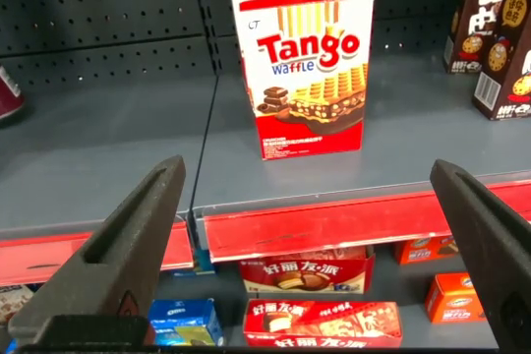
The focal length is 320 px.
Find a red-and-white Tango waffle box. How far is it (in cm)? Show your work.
Location: (304, 80)
Edges: (245, 80), (367, 80)
Size in the image = 367 - 245 = 122 px
Physical size ~ 10.6 cm
Distance from the camera = focal length * physical size / size in the image = 320 * 10.6 / 122 = 27.8 cm
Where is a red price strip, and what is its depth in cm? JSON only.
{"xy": [369, 221], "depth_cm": 26.8}
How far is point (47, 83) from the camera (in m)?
0.473
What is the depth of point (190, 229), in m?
0.264
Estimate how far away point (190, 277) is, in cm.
67.7
